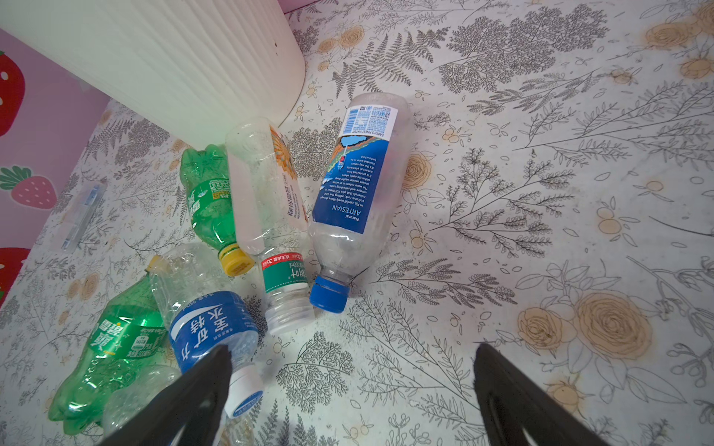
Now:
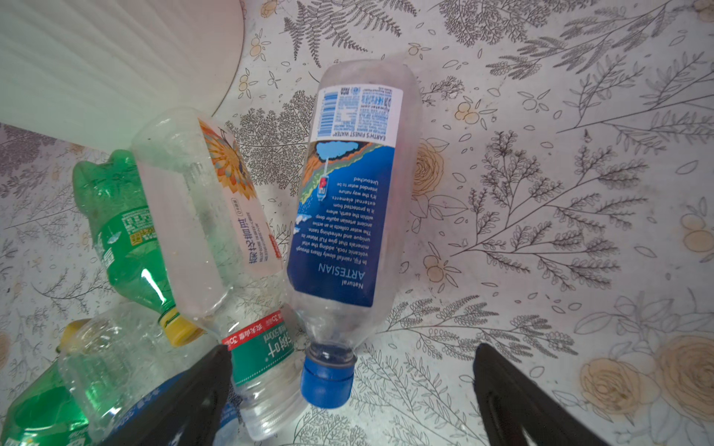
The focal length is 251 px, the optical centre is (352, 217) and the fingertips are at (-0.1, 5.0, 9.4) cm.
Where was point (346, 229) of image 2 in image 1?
[352, 185]
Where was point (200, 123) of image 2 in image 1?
[270, 128]
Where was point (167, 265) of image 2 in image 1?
[235, 213]
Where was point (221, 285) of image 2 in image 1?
[268, 226]
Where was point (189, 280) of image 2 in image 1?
[248, 219]
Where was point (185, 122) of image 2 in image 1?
[260, 126]
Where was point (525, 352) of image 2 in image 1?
[478, 301]
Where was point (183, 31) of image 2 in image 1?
[268, 74]
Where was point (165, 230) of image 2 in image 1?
[237, 189]
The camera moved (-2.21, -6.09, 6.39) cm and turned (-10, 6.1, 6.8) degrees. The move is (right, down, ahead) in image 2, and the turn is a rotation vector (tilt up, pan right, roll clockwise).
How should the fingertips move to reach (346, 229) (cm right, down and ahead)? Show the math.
In image 1: (352, 185)
Lens distortion: small
With the camera's turn undone = (352, 185) rotated by (10, -6.1, -6.8) degrees = (318, 141)
Shift in y = 141 - 229 = -88 px
Pixels from centre = 141 - 217 = -76 px
Depth = (focal length * move down - pixels from centre * move ahead) / shift = (251 * (-6.09) - (-76) * 6.39) / (-88) = (-1528.59 - (-485.64)) / (-88) = -1042.95 / (-88) = 11.9 cm
Right of the camera = (x - centre x) * depth / focal length = (346 - 352) * 11.9 / 251 = -0.3 cm
Down from the camera = (y - centre y) * depth / focal length = (229 - 217) * 11.9 / 251 = 0.6 cm
From the fingertips = (right, down, depth) - fingertips = (-0.3, 0.6, 11.9) - (-0.1, 5.0, 9.4) = (-0.2, -4.4, 2.5) cm
Between the fingers? no
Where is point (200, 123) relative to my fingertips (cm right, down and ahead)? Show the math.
In image 1: (270, 128)
Lens distortion: small
With the camera's turn undone = (270, 128) rotated by (10, -6.1, -6.8) degrees = (217, 83)
Shift in y = 83 - 123 = -40 px
Pixels from centre = 83 - 217 = -134 px
Depth = (focal length * move down - pixels from centre * move ahead) / shift = (251 * (-6.09) - (-134) * 6.39) / (-40) = (-1528.59 - (-856.26)) / (-40) = -672.33 / (-40) = 16.8 cm
Right of the camera: about -10.2 cm
Down from the camera: about -5.9 cm
From the fingertips = (right, down, depth) - fingertips = (-10.2, -5.9, 16.8) - (-0.1, 5.0, 9.4) = (-10.1, -10.9, 7.4) cm
Between the fingers? no
